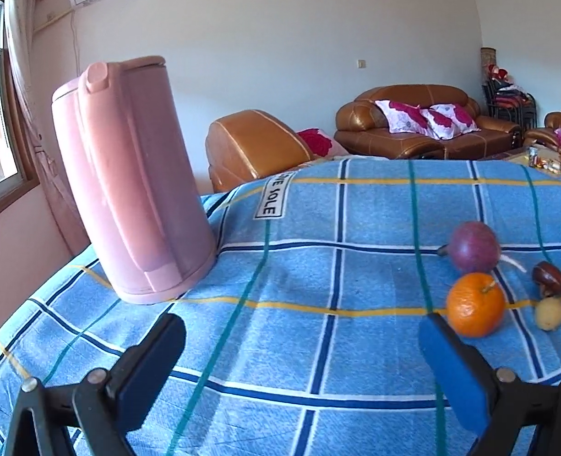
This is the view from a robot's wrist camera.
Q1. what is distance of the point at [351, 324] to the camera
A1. Along the camera's viewing axis, the point at [351, 324] is 7.8 inches out.

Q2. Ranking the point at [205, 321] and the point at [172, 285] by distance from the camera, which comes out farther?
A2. Of the point at [205, 321] and the point at [172, 285], the more remote from the camera is the point at [172, 285].

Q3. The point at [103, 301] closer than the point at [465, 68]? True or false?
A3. True.

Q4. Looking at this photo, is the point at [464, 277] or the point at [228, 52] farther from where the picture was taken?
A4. As for the point at [464, 277] and the point at [228, 52], the farther away is the point at [228, 52].

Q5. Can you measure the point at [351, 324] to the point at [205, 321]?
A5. The estimated distance from the point at [205, 321] to the point at [351, 324] is 4.7 inches.

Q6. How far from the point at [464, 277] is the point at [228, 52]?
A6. The distance separating the point at [228, 52] and the point at [464, 277] is roughly 94.7 inches.

